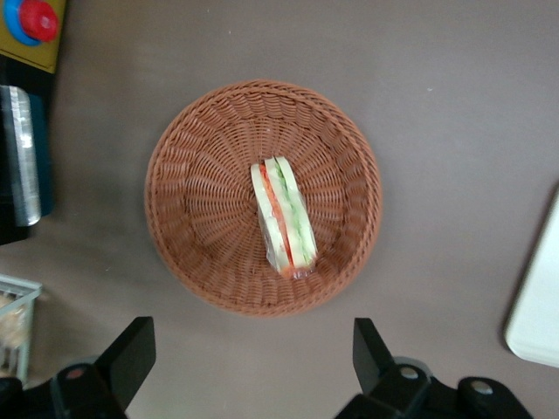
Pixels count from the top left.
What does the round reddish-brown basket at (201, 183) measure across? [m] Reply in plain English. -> The span of the round reddish-brown basket at (201, 183) from edge to edge is 0.292 metres.
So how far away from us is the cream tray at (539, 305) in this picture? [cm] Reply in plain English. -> Seen from the camera, the cream tray at (539, 305) lies at a depth of 46.0 centimetres.
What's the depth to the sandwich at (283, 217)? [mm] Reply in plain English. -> The sandwich at (283, 217) lies at roughly 378 millimetres from the camera.
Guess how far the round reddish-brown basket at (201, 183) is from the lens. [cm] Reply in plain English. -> The depth of the round reddish-brown basket at (201, 183) is 45.9 centimetres.
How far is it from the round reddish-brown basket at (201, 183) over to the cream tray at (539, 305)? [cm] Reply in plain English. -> distance from the round reddish-brown basket at (201, 183) to the cream tray at (539, 305) is roughly 49.0 centimetres
